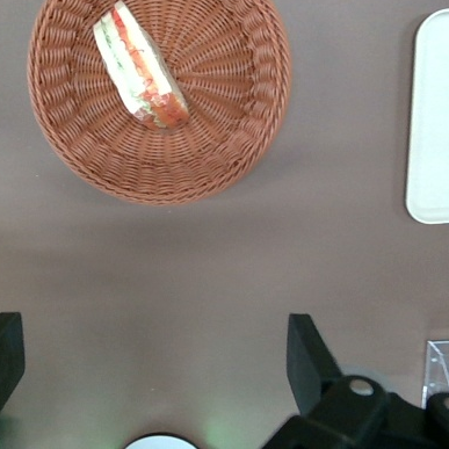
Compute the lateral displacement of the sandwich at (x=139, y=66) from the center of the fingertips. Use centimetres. Left by 3.8 centimetres.
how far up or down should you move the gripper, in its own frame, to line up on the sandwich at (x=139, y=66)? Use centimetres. Up by 11.3 centimetres.
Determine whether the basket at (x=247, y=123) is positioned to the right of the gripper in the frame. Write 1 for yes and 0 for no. 1
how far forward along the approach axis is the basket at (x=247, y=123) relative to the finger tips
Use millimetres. 387 millimetres.
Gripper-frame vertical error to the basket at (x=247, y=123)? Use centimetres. Up by 5.2 centimetres.
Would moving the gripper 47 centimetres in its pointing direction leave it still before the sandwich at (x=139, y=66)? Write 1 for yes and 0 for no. 0
